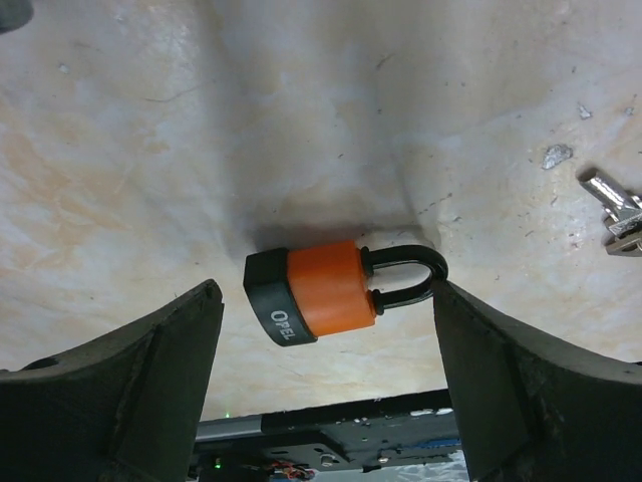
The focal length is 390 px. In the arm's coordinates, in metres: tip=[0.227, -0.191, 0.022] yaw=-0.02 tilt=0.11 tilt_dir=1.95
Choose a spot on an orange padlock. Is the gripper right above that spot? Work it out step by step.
Orange padlock: at (311, 293)
Going straight down, the gripper lands at: (328, 292)
Gap right in the picture ≈ -0.005 m
Gap up in the picture ≈ 0.010 m
Picture right, in the arm's axes = (cos(yaw), sin(yaw)) = (cos(-0.02), sin(-0.02)) = (1.000, -0.020)
Picture up, in the arm's axes = (-sin(yaw), cos(yaw)) = (0.020, 1.000)
Move = gap right × picture right + gap up × picture up = -0.005 × (1.000, -0.020) + 0.010 × (0.020, 1.000) = (-0.005, 0.010) m
Target = tip + move = (0.227, -0.191) + (-0.005, 0.010) = (0.222, -0.181) m
Length of the move = √((-0.005)² + 0.010²) = 0.011 m
Lined up (within 0.02 m)? 0.011 < 0.02, so yes
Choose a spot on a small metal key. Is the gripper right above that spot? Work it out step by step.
Small metal key: at (623, 206)
Going straight down, the gripper lands at: (328, 292)
Gap right in the picture ≈ 0.097 m
Gap up in the picture ≈ 0.036 m
Picture right, in the arm's axes = (cos(yaw), sin(yaw)) = (cos(-0.02), sin(-0.02)) = (1.000, -0.020)
Picture up, in the arm's axes = (-sin(yaw), cos(yaw)) = (0.020, 1.000)
Move = gap right × picture right + gap up × picture up = 0.097 × (1.000, -0.020) + 0.036 × (0.020, 1.000) = (0.098, 0.034) m
Target = tip + move = (0.227, -0.191) + (0.098, 0.034) = (0.325, -0.157) m
Length of the move = √(0.098² + 0.034²) = 0.104 m
Lined up (within 0.02 m)? 0.104 ≥ 0.02, so no
